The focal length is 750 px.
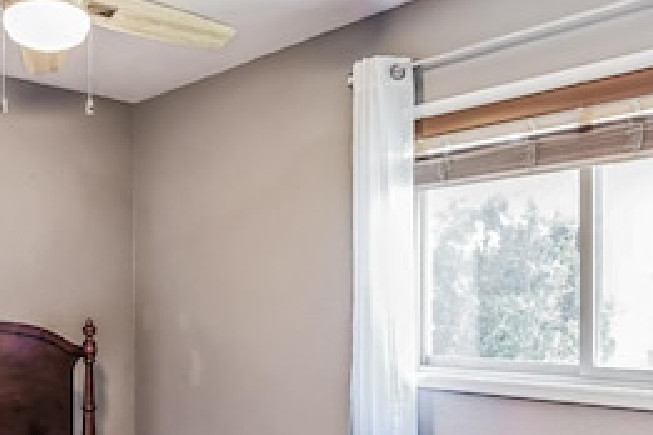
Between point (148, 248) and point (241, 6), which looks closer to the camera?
point (241, 6)

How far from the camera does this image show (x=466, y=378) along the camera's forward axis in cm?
235

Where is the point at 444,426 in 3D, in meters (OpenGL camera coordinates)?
(0.36, -0.66, -2.38)

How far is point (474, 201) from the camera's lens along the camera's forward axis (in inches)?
99.2

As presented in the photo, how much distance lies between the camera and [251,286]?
3.05 meters

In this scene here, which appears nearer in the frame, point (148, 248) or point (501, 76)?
point (501, 76)

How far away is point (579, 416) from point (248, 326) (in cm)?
136

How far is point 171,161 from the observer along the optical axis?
3464mm

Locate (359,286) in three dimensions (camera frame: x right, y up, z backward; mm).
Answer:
(95, -231, -2479)

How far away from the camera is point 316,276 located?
2.81m

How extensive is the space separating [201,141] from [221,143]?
138 mm

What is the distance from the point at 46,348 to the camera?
302cm

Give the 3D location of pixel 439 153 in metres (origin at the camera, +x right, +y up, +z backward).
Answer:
(0.34, 0.19, -2.53)

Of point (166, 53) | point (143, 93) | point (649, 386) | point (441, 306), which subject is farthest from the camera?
point (143, 93)

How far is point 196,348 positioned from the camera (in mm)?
3250

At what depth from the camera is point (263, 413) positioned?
2947mm

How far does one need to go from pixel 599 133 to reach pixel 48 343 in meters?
2.20

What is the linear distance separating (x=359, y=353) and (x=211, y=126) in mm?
1327

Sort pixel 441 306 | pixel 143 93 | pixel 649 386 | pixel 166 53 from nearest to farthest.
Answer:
pixel 649 386
pixel 441 306
pixel 166 53
pixel 143 93

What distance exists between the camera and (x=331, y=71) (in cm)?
284

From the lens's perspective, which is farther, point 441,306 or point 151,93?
point 151,93

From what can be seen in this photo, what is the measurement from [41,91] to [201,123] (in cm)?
74

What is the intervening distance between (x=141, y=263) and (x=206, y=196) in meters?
0.57
